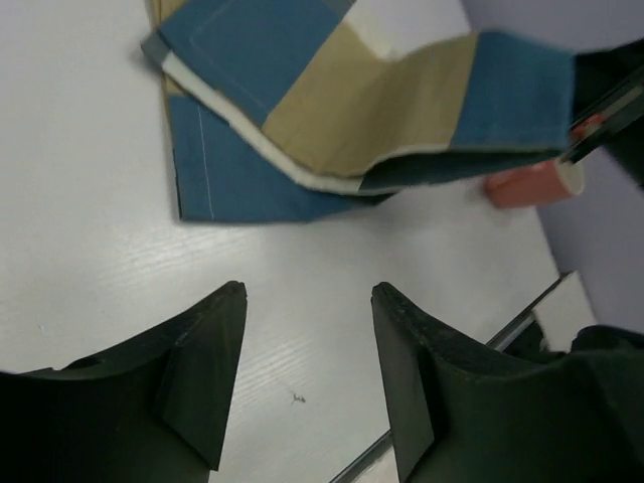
Q: Tell me the distance from the viewpoint to point (x=415, y=446). (in centimetres) Roughly is fine. Answer in JSON.
A: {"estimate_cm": 9}
Q: Looking at this photo, what's the depth of point (x=571, y=306)? (in centimetres) Roughly is fine. Answer in JSON.
A: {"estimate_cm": 64}
Q: i need the depth for point (x=486, y=205)
(in centimetres) Roughly is fine. Answer in JSON.
A: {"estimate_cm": 56}
Q: Point (x=116, y=123) to point (x=453, y=55), how far? (in centimetres) Roughly is fine. Answer in JSON.
A: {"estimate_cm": 26}
Q: Tell me how far it is between point (x=571, y=306) and point (x=492, y=249). (in centimetres) Roughly is fine. Answer in JSON.
A: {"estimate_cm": 22}
Q: Checking: how far is point (x=99, y=370) from point (x=486, y=205)? (in centimetres) Roughly is fine. Answer in JSON.
A: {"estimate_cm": 57}
Q: Depth reading at point (x=492, y=249)? (in centimetres) Roughly is fine. Answer in JSON.
A: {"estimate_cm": 54}
